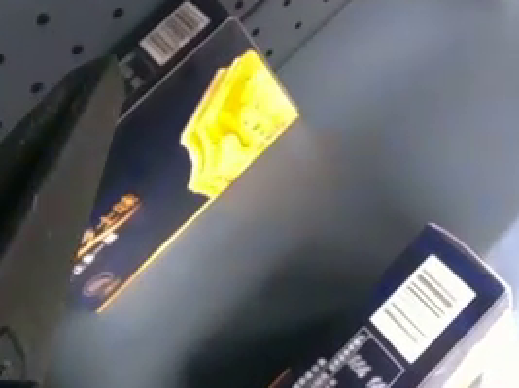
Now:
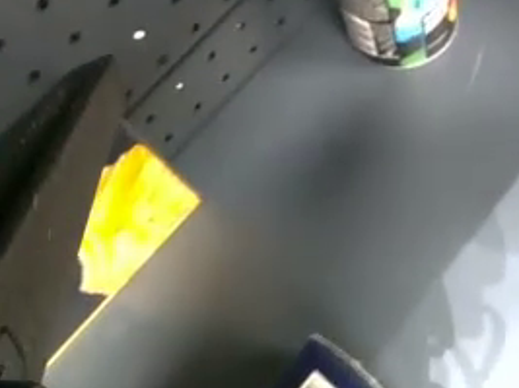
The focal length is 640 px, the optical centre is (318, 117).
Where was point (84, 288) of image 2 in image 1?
[191, 186]
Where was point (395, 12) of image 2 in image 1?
out of view
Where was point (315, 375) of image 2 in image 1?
[432, 258]
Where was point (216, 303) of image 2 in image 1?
[313, 210]
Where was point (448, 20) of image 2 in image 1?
out of view
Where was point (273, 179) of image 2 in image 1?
[370, 97]
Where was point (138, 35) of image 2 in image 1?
out of view
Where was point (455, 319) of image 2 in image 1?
out of view
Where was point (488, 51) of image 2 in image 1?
out of view
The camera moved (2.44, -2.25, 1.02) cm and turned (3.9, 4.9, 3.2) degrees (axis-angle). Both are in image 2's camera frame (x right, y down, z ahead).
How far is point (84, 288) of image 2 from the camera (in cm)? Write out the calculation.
In image 1: (191, 186)
Lens distortion: small
Corrected for the turn = (191, 186) rotated by (-3.9, -4.9, -3.2) degrees = (137, 241)
Disparity in x = 137 - 84 = 53 px
Pixels from centre = 137 - 318 = -181 px
Depth = (focal length * move right - pixels from centre * move ahead) / disparity = (640 * 2.44 - (-181) * 1.02) / 53 = (1561.6 - (-184.62)) / 53 = 1746.22 / 53 = 32.9 cm
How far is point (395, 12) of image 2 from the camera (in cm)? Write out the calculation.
In image 1: out of view, so can't triangulate
Depth ≈ 34.1 cm
